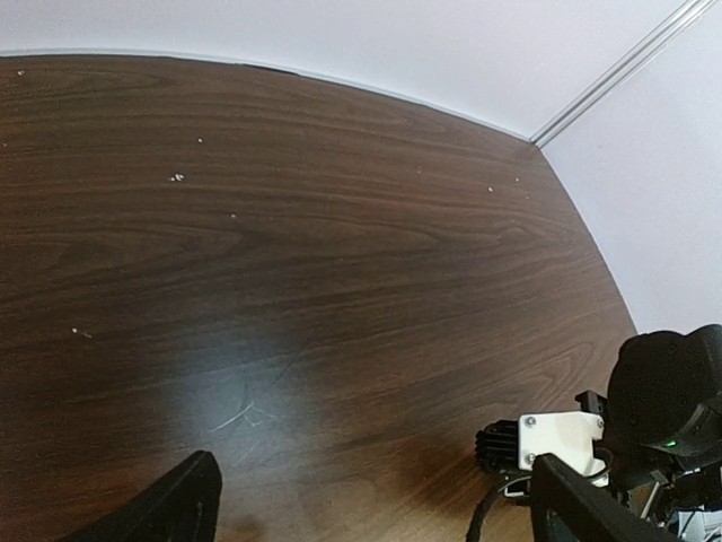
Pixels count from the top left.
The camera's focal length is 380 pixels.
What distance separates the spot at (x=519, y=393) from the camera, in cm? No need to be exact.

About 35 centimetres from the camera.

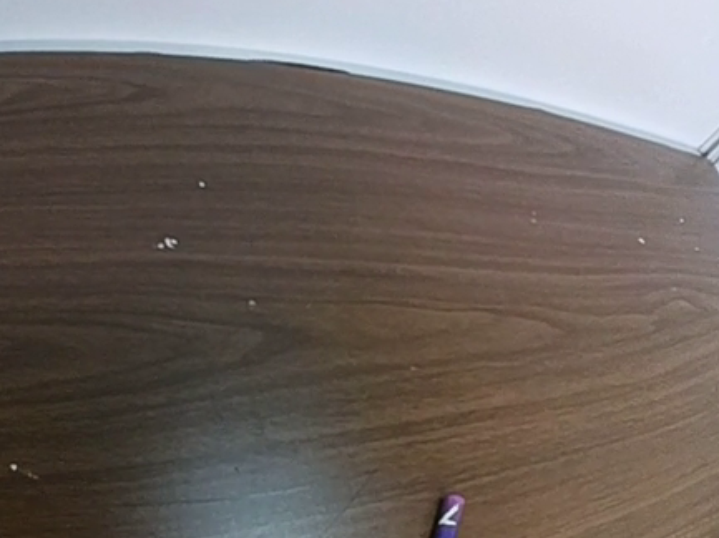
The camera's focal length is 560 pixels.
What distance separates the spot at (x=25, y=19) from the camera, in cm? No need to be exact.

About 34 centimetres from the camera.

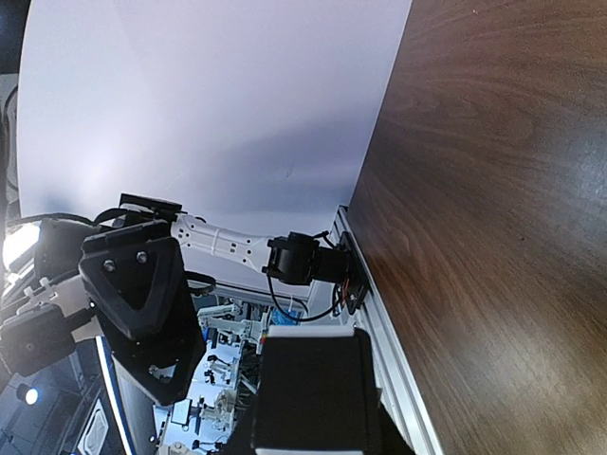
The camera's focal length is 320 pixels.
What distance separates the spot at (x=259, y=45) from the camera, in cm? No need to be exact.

About 60 centimetres from the camera.

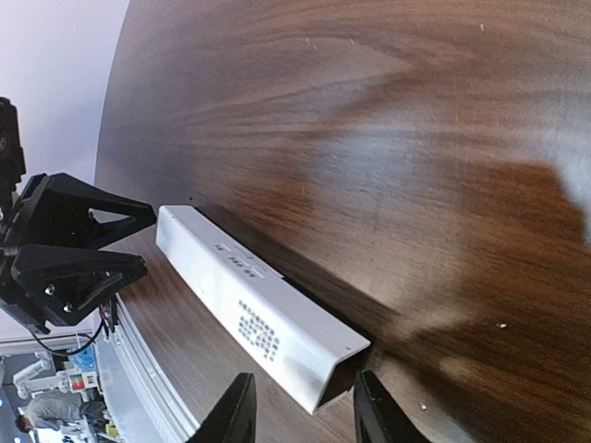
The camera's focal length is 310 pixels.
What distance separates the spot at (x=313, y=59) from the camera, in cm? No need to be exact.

About 13 centimetres from the camera.

